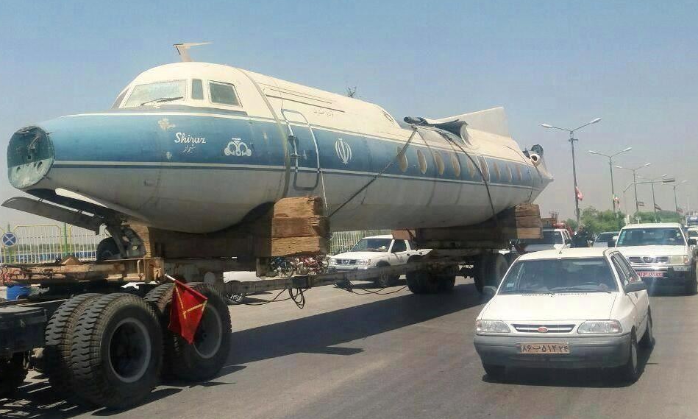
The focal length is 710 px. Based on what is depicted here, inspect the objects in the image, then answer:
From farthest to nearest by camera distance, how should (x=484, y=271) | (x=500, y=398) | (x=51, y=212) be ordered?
(x=484, y=271), (x=51, y=212), (x=500, y=398)

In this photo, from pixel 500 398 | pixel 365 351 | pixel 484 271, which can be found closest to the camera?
pixel 500 398

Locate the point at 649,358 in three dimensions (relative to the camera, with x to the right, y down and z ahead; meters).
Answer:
(3.94, 1.95, 9.43)

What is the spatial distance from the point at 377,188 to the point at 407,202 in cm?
134

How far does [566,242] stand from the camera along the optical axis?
2784 cm

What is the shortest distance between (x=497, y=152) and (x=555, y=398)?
38.2ft

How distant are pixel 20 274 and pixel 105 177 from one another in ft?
5.19

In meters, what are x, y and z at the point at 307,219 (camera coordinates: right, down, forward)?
(-0.60, 0.14, 10.11)

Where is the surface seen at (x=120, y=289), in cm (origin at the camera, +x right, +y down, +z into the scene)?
(-308, 107, 936)

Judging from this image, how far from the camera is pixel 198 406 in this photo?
295 inches

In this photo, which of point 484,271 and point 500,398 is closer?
point 500,398

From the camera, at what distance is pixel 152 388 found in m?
7.88

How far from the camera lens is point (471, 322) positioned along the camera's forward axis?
536 inches

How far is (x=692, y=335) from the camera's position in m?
11.2

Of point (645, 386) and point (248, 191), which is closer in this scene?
point (645, 386)

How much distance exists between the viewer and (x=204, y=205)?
9619mm

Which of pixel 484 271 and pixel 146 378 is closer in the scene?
pixel 146 378

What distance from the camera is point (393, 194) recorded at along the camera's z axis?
13.1 m

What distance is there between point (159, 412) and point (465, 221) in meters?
11.4

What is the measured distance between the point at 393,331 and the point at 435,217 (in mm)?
3623

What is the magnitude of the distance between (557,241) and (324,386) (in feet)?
67.6

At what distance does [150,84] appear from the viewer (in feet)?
32.2

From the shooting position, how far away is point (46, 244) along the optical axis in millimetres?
21473
